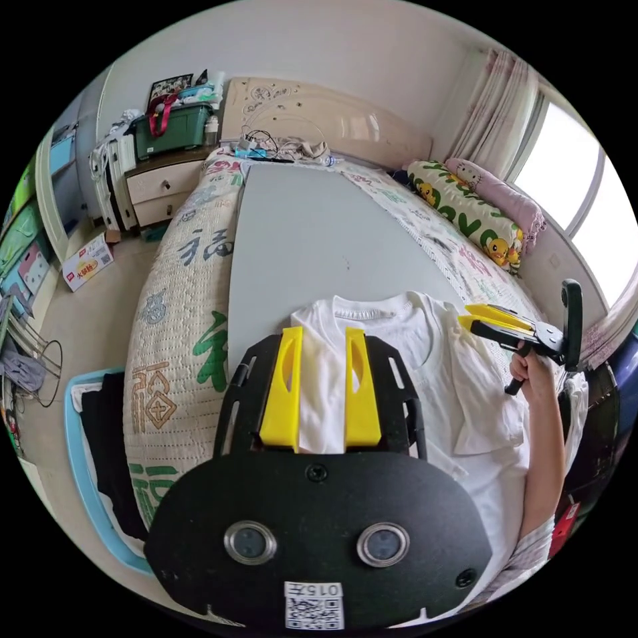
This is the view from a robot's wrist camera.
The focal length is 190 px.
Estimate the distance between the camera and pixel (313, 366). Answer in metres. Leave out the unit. 0.267
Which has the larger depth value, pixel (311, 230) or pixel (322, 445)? pixel (311, 230)
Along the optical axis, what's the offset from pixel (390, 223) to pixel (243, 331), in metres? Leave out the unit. -0.440
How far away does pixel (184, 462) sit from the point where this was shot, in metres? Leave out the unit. 0.169
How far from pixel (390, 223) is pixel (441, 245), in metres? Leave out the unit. 0.304
